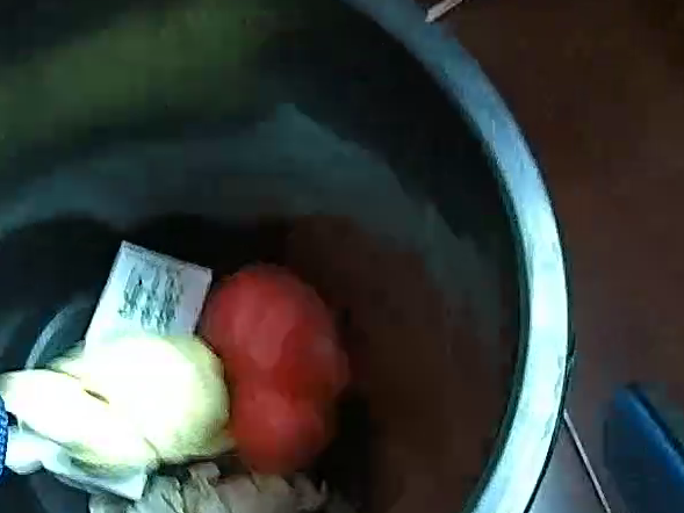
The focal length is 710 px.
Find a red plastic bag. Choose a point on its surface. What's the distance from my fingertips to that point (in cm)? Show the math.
Where the fingertips would meet: pixel (308, 374), depth ≈ 12.9 cm
Red plastic bag: pixel (285, 367), depth ≈ 34.0 cm
Ahead = object depth - fingertip depth = 34.0 - 12.9 = 21.1 cm
Right of the fingertips ≈ -1.0 cm
Down from the fingertips ≈ 5.6 cm
Total distance = sqrt(ahead^2 + right^2 + down^2) = sqrt(21.1^2 + (-1.0)^2 + 5.6^2) = 21.9 cm
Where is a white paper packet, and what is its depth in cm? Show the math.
Position in the image: (157, 291)
Edge pixels: (101, 291), (197, 323)
Size in the image = sqrt((197 - 101)^2 + (323 - 291)^2) = 101 px
Actual size ≈ 5.3 cm
Distance from the camera = focal length * actual size / size in the image = 710 * 5.3 / 101 = 37.3 cm
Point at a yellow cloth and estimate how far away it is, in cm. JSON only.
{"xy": [145, 402], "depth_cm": 30.0}
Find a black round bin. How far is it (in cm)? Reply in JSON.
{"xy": [528, 216], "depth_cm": 18.6}
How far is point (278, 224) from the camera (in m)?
0.338
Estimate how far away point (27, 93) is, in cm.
26.3
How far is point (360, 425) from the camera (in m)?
0.323
